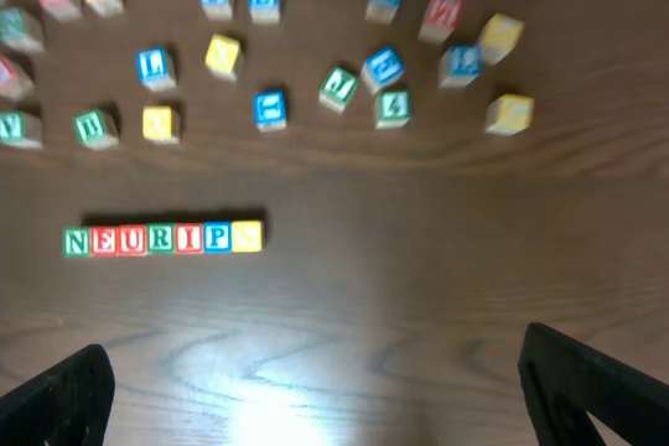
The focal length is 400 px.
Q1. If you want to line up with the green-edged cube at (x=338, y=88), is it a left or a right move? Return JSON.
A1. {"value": "right"}

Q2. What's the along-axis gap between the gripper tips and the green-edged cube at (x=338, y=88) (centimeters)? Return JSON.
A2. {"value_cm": 36}

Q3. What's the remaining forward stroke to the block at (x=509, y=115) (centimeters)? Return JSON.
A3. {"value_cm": 34}

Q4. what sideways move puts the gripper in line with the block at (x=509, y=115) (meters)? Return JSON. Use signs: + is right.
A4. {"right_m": 0.21}

